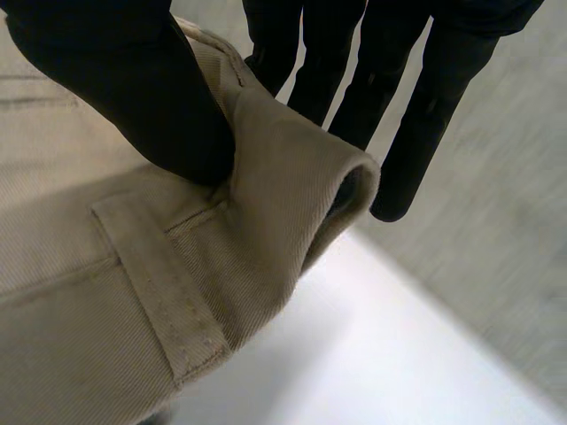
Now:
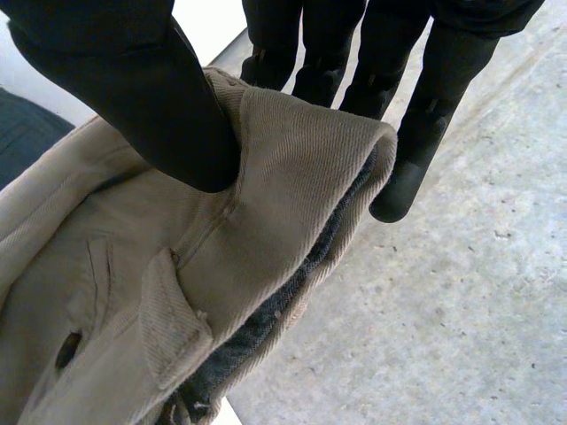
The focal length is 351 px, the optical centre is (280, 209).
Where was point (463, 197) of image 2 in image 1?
out of view
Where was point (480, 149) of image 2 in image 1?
out of view
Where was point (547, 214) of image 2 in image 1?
out of view
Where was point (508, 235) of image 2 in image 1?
out of view
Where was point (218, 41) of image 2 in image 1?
out of view
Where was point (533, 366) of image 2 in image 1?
out of view
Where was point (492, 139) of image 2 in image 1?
out of view
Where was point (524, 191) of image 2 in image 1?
out of view
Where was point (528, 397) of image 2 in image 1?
out of view
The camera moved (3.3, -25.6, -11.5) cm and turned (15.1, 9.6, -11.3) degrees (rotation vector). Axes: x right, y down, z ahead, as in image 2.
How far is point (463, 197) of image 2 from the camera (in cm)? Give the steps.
In image 1: out of view, so can't triangulate
Depth by eye ≈ 60.8 cm
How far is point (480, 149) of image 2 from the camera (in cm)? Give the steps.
In image 1: out of view, so can't triangulate
Depth by eye ≈ 61.8 cm
